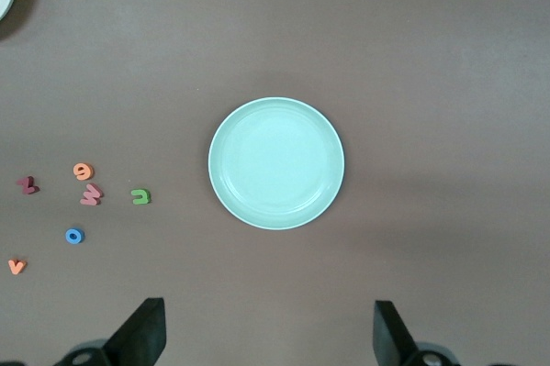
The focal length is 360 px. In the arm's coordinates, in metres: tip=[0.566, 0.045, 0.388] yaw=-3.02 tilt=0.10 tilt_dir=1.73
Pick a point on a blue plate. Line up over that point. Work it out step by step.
Blue plate: pixel (276, 159)
Going straight down, the gripper lands at: (285, 165)
Error right in the image ~ -0.013 m
Error up in the image ~ 0.010 m
Image right, in the arm's axes = (cos(yaw), sin(yaw)) = (cos(-3.02), sin(-3.02)) = (-0.993, -0.121)
Image up, in the arm's axes = (-sin(yaw), cos(yaw)) = (0.121, -0.993)
Move = error right * image right + error up * image up = -0.013 * (-0.993, -0.121) + 0.010 * (0.121, -0.993) = (0.014, -0.008) m
Goal = tip + move = (0.566, 0.045) + (0.014, -0.008) = (0.580, 0.037) m
Distance to move = sqrt(0.014**2 + (-0.008)**2) = 0.016 m
Lined up before moving (within 0.02 m)? 0.016 < 0.02, so yes
